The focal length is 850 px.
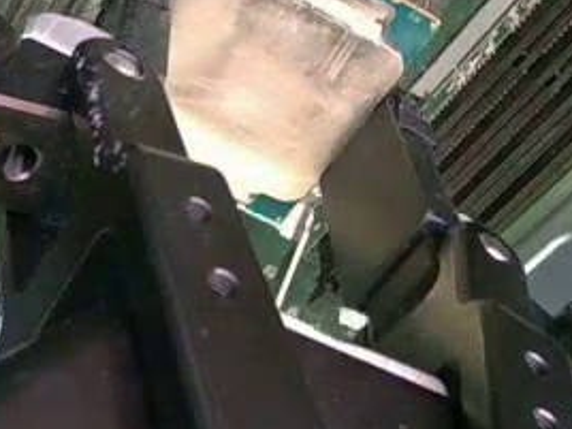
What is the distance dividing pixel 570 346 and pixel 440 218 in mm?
25

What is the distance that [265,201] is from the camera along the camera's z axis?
167 millimetres

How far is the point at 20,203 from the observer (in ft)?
0.34

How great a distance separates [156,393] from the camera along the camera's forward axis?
0.234 feet

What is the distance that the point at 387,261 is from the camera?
0.13 m

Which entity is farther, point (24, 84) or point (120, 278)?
point (24, 84)

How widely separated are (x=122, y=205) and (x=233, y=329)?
19 millimetres

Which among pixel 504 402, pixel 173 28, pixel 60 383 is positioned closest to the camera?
pixel 60 383

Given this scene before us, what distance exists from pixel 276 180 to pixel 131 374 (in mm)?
86

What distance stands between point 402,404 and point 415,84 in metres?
0.12

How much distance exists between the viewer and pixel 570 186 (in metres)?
0.23

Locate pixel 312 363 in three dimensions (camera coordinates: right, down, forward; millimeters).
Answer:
(2, 15, 87)

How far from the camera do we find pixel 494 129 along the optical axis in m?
0.21

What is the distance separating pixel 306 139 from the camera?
15.1 cm

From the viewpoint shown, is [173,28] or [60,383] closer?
[60,383]

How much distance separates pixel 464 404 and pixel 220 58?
75mm

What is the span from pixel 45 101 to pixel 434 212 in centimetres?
5.8

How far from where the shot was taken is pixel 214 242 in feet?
0.28

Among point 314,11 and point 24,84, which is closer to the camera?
point 24,84

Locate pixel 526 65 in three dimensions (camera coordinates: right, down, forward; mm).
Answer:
(55, -35, 200)

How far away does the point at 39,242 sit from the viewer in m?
0.11

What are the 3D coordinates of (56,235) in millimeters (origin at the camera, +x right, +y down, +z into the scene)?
(-29, 3, 106)

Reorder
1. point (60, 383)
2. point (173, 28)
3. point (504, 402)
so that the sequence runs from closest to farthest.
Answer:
point (60, 383)
point (504, 402)
point (173, 28)
